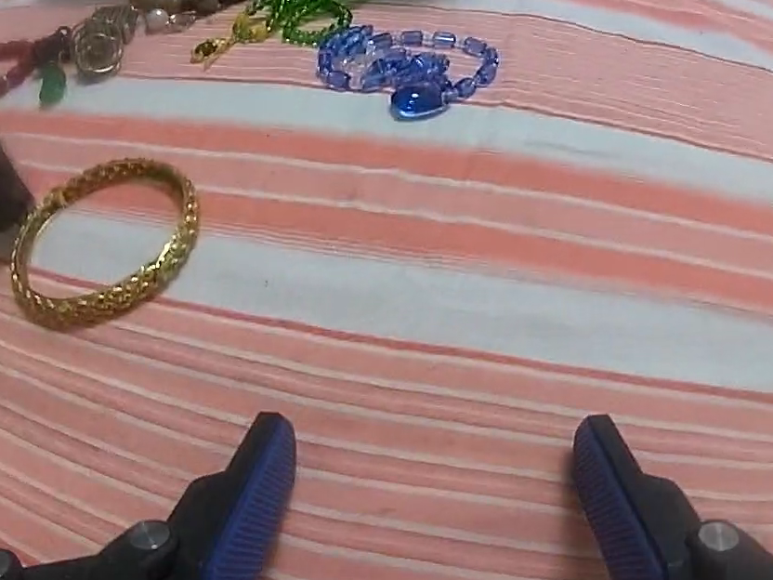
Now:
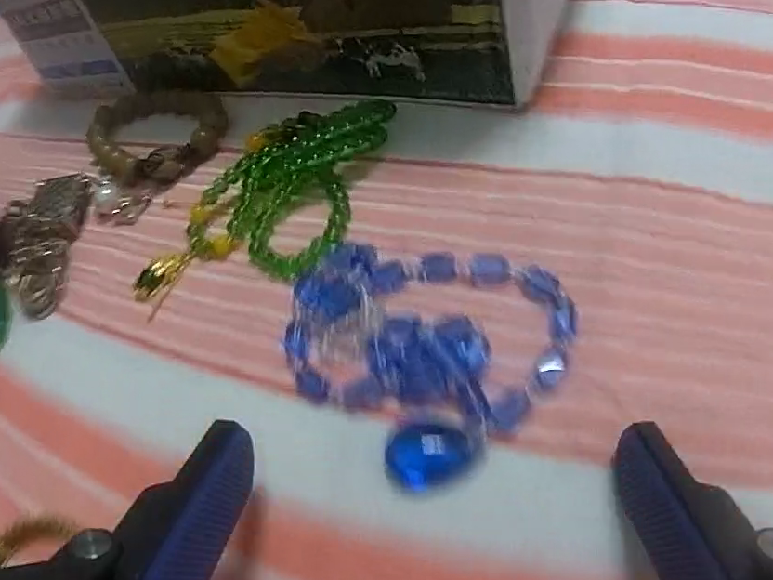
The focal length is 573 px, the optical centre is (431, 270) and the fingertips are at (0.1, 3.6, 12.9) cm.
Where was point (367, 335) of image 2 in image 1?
[372, 59]
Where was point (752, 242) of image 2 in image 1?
[604, 46]
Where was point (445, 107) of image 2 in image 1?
out of view
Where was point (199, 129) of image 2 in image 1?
out of view
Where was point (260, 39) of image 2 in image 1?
out of view
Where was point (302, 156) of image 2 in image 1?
out of view
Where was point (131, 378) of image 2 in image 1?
[193, 94]
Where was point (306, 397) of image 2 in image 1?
[332, 88]
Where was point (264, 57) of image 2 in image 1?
out of view
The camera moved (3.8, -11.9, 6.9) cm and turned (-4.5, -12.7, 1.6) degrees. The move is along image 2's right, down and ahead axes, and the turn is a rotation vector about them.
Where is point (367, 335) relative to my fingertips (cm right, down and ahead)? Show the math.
Match in image 1: (372, 59)
Lens distortion: small
With the camera's turn undone = (372, 59) rotated by (4.5, 12.7, -1.6) degrees = (493, 6)
Parallax in y = 6 - 335 = -329 px
Pixels from centre = 6 - 270 = -264 px
Depth = (focal length × move down - pixels from centre × move ahead) / parallax = (573 × (-11.9) - (-264) × 6.9) / (-329) = (-6818.7 - (-1821.6)) / (-329) = -4997.1 / (-329) = 15.2 cm
Right of the camera = (x - centre x) × depth / focal length = (367 - 431) × 15.2 / 573 = -1.7 cm
Down from the camera = (y - centre y) × depth / focal length = (335 - 270) × 15.2 / 573 = 1.7 cm
Offset = (right, down, depth) - fingertips = (-1.7, 1.7, 15.2) - (0.1, 3.6, 12.9) = (-1.8, -1.9, 2.3) cm
Between the fingers? no
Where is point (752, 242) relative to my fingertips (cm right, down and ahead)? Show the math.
Match in image 1: (604, 46)
Lens distortion: too large to triangulate
Estimated depth ≈ 14.2 cm
Right of the camera ≈ 9.0 cm
Down from the camera ≈ -0.8 cm
Offset = (right, down, depth) - fingertips = (9.0, -0.8, 14.2) - (0.1, 3.6, 12.9) = (8.9, -4.4, 1.3) cm
Between the fingers? no
